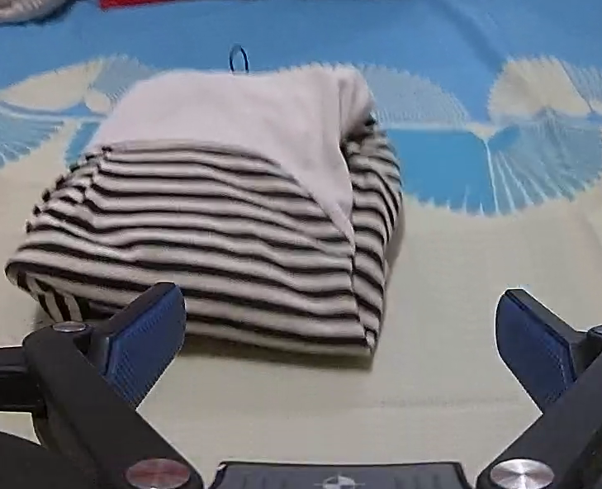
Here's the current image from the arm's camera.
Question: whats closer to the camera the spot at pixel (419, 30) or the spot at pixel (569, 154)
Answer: the spot at pixel (569, 154)

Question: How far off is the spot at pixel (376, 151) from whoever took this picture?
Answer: ~477 mm

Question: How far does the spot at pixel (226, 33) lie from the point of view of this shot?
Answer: ~841 mm

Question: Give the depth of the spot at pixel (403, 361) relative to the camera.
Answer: ~382 mm

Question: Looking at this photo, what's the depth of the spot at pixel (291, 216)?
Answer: ~419 mm

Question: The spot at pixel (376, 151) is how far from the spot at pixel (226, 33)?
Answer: ~459 mm

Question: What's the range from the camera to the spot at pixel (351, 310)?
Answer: ~377 mm

